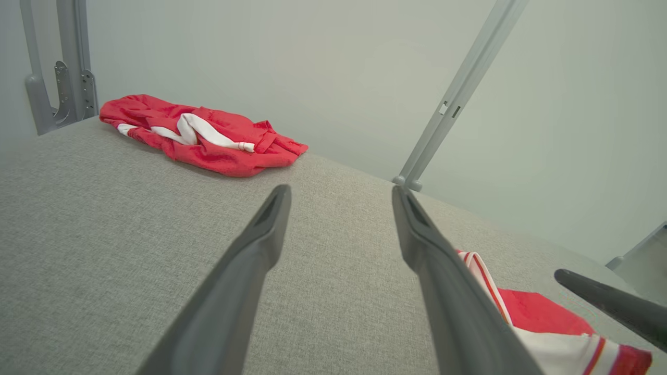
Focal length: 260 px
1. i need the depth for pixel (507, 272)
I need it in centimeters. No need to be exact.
34 cm
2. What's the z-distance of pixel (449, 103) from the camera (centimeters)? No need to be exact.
64 cm
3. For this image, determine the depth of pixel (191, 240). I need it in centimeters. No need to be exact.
22 cm
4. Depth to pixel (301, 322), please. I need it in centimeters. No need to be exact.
20 cm
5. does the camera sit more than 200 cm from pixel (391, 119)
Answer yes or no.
No
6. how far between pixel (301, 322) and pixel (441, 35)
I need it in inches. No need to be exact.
25 in
